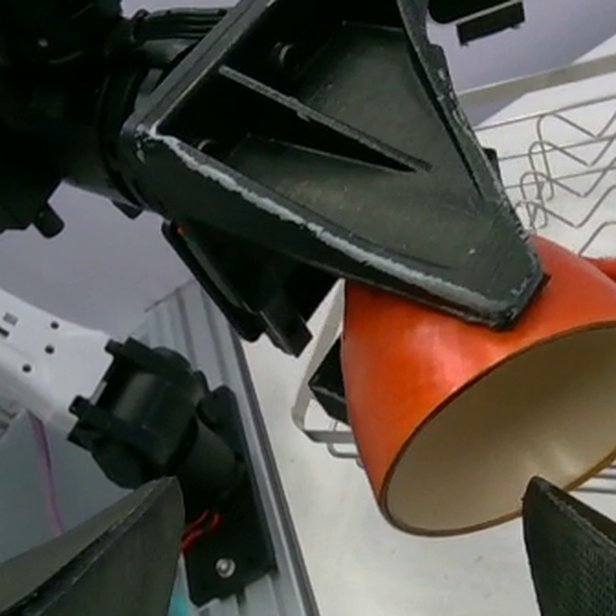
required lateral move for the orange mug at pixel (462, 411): right
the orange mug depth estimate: 0.125 meters
